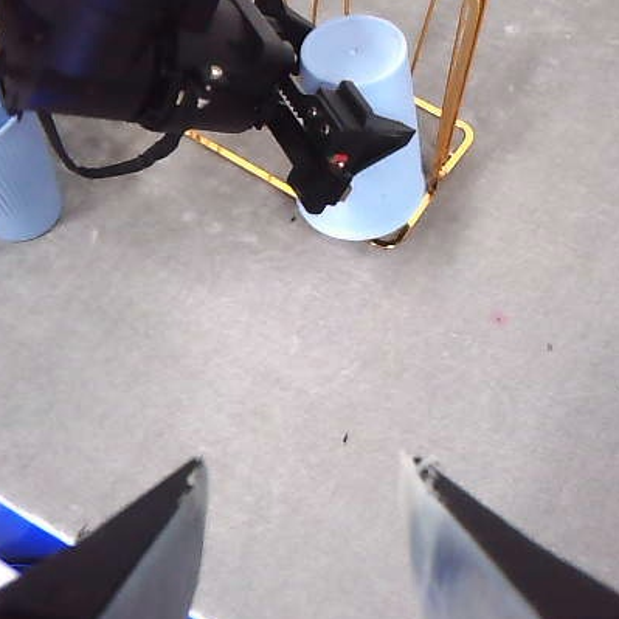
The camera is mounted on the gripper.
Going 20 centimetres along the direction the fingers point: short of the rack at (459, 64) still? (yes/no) yes
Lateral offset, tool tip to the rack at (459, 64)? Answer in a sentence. The side-to-side move that centers the gripper on the rack at (459, 64) is 8.2 centimetres to the right.
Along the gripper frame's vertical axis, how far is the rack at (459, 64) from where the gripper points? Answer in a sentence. From the hand camera's perspective, the rack at (459, 64) is offset from the gripper centerline by 7.4 centimetres up.
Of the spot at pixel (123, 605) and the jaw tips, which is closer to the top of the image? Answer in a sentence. The jaw tips are nearer the top of the image than the spot at pixel (123, 605).
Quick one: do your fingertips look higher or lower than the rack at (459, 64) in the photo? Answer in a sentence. In the photo, the fingertips appear lower than the rack at (459, 64).
